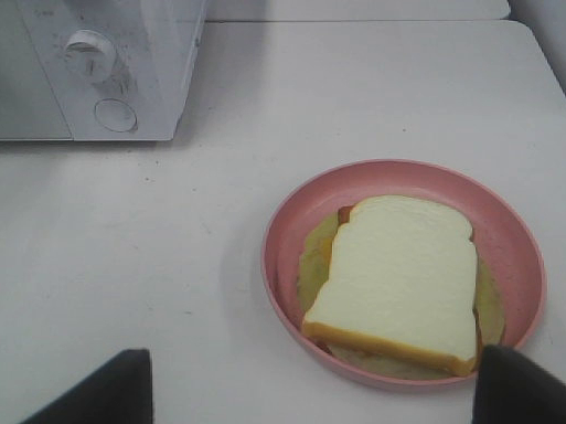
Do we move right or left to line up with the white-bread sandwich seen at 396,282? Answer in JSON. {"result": "right"}
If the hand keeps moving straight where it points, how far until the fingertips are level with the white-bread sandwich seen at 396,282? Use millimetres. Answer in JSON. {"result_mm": 238}
